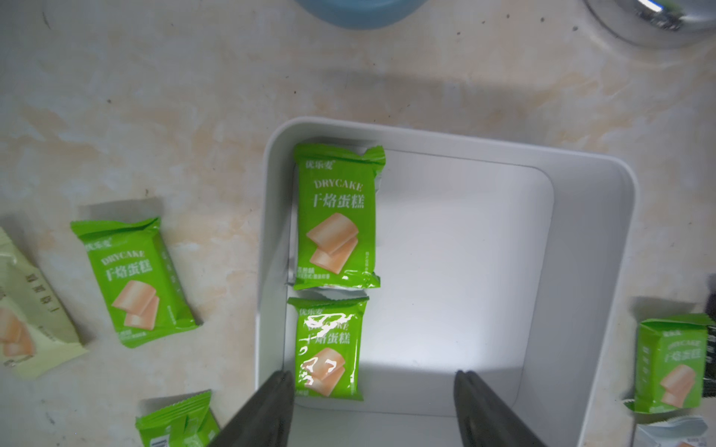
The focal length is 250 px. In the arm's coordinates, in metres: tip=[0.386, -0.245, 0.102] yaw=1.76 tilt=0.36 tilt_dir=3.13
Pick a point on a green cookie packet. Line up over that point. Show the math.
Green cookie packet: pixel (329, 325)
Spot straight below the gripper: (356, 305)
Error right in the image ≈ -0.016 m
Error up in the image ≈ -0.010 m
Image right, in the arm's axes = (cos(yaw), sin(yaw)) = (cos(1.76), sin(1.76)) = (-0.188, 0.982)
Image up, in the arm's axes = (-sin(yaw), cos(yaw)) = (-0.982, -0.188)
Move = error right · image right + error up · image up = -0.016 · (-0.188, 0.982) + (-0.010) · (-0.982, -0.188) = (0.013, -0.014) m
Target = tip + move = (0.386, -0.245) + (0.013, -0.014) = (0.399, -0.259) m
Distance to move = √(0.013² + (-0.014)²) = 0.019 m
Already lined up (within 0.02 m)? 0.019 < 0.02, so yes
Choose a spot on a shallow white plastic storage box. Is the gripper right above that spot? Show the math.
Shallow white plastic storage box: pixel (505, 221)
Spot straight below the gripper: (356, 305)
Error right in the image ≈ 0.106 m
Error up in the image ≈ 0.048 m
Image right, in the arm's axes = (cos(yaw), sin(yaw)) = (cos(1.76), sin(1.76)) = (-0.188, 0.982)
Image up, in the arm's axes = (-sin(yaw), cos(yaw)) = (-0.982, -0.188)
Move = error right · image right + error up · image up = 0.106 · (-0.188, 0.982) + 0.048 · (-0.982, -0.188) = (-0.067, 0.095) m
Target = tip + move = (0.386, -0.245) + (-0.067, 0.095) = (0.319, -0.150) m
Distance to move = √((-0.067)² + 0.095²) = 0.116 m
Lined up (within 0.02 m)? 0.116 ≥ 0.02, so no
